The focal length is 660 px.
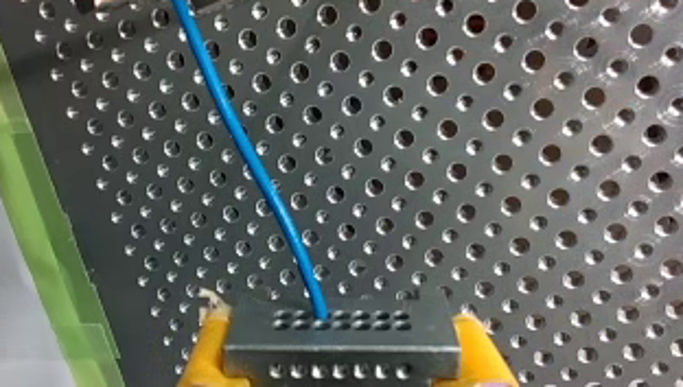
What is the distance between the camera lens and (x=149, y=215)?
36.1 centimetres

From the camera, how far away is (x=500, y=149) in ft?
0.956

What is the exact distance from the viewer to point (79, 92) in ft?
1.136

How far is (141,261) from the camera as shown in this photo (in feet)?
1.217

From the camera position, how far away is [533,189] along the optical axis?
29.3 cm

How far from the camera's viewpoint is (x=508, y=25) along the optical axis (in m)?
0.274

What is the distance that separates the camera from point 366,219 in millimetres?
321

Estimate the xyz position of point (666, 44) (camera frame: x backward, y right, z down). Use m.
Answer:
(-0.260, 0.125, -0.057)

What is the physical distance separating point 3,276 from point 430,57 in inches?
11.86

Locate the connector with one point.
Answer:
[338,337]

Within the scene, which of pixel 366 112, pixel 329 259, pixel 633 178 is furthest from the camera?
pixel 329 259

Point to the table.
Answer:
[576,178]

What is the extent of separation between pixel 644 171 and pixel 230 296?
216 millimetres

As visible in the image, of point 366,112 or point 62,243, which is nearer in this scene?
point 366,112

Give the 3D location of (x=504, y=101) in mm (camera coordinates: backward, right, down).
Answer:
(-284, 69, -39)

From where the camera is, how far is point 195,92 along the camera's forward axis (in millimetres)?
325

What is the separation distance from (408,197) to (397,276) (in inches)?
1.68

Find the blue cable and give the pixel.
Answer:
[244, 145]

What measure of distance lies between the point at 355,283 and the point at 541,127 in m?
0.119

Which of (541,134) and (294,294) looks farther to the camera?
(294,294)
